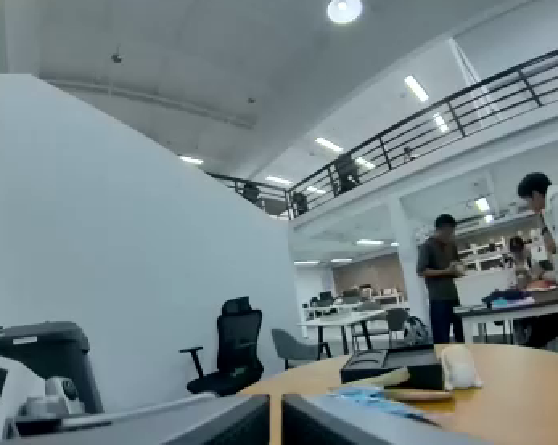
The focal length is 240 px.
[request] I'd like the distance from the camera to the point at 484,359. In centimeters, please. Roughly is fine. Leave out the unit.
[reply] 56
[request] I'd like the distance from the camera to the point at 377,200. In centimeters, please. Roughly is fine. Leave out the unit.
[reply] 425
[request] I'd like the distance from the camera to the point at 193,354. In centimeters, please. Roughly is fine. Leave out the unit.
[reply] 160
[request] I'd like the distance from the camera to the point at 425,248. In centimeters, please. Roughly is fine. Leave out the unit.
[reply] 207
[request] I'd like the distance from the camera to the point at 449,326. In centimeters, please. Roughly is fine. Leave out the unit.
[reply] 177
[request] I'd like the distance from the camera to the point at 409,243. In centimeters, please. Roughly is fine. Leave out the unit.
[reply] 374
